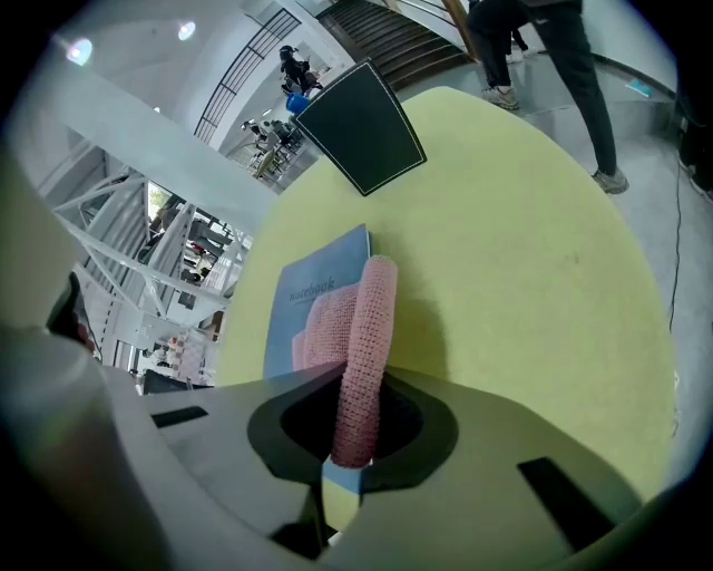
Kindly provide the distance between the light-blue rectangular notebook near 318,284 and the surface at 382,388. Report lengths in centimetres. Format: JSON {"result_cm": 10.8}
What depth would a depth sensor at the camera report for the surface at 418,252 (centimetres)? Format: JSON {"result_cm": 11.9}
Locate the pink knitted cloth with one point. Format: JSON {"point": [363, 335]}
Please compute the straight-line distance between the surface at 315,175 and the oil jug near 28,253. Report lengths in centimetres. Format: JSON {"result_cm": null}
